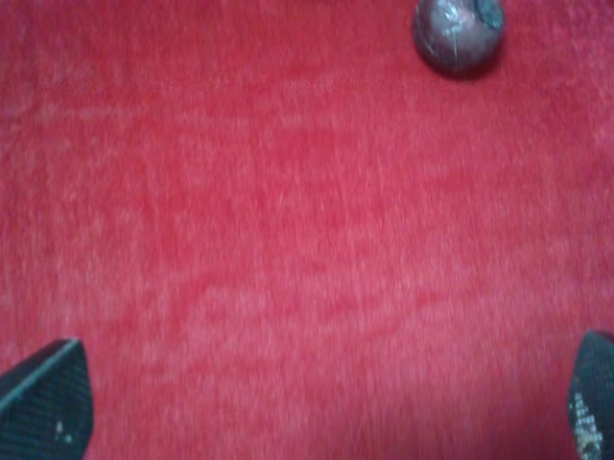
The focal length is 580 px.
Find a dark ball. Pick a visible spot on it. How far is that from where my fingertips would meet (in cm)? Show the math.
Where the fingertips would meet: at (328, 375), depth ~ 12.4 cm
Dark ball: at (457, 34), depth ~ 37.3 cm
Ahead = object depth - fingertip depth = 37.3 - 12.4 = 24.9 cm
Right of the fingertips ~ 8.9 cm
Down from the fingertips ~ -15.7 cm
Straight-line distance = sqrt(ahead**2 + right**2 + down**2) = sqrt(24.9**2 + 8.9**2 + (-15.7)**2) = 30.8 cm
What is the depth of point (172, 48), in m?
0.400
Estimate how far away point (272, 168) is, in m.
0.399
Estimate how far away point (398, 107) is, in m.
0.413
